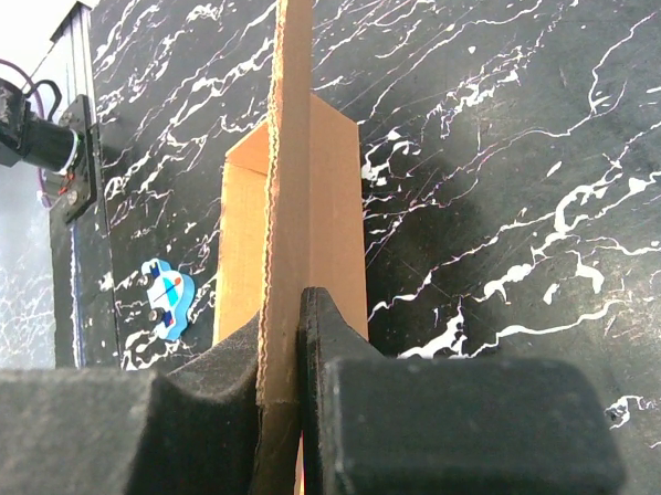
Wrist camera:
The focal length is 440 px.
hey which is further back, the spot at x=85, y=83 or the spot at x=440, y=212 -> It would be the spot at x=85, y=83.
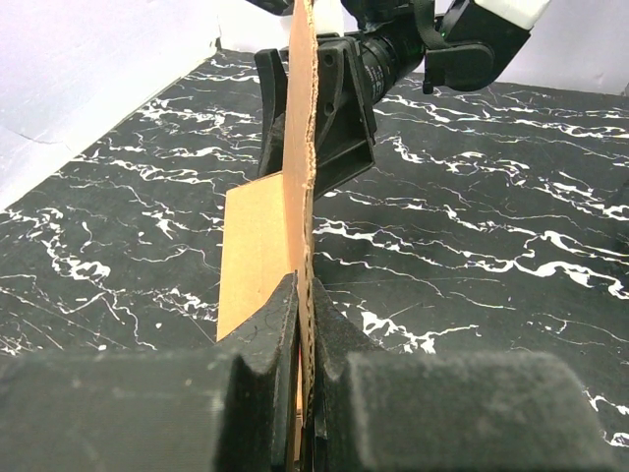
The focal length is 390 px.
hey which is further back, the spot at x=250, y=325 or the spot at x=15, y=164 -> It would be the spot at x=15, y=164.
